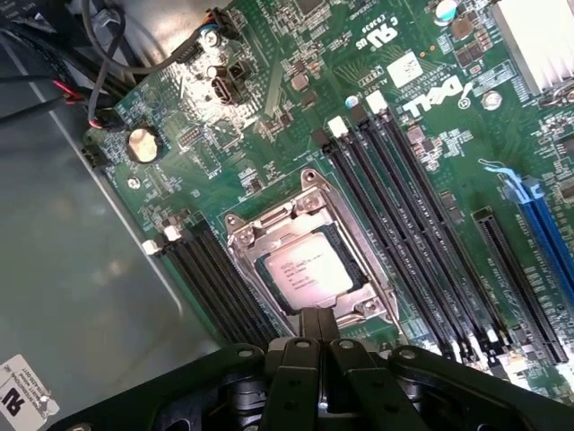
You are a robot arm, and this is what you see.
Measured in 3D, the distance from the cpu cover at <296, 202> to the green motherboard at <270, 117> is 4.8 cm.
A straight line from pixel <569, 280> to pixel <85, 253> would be 24.8 cm long.
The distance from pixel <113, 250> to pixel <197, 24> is 14.1 cm.
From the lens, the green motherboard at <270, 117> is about 18.9 cm away.
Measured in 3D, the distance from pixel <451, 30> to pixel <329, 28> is 5.5 cm.
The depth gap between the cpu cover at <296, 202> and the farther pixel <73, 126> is 3.1 cm.
